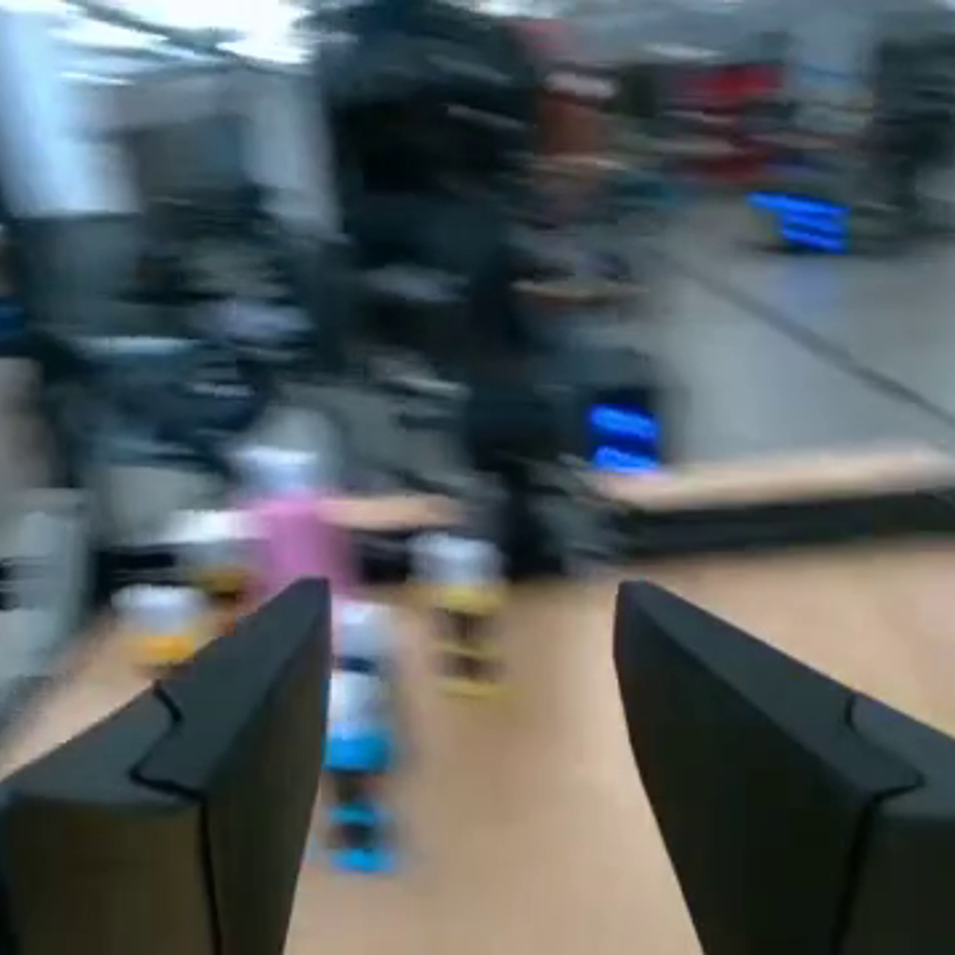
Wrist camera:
lateral delta fingertips to the white cap at (155,608)
Give it in cm. Count right as positive.
-15.8
Would the hand remain short of the white cap at (155,608) following a 20 centimeters forward move along its axis? (yes/no)
Yes
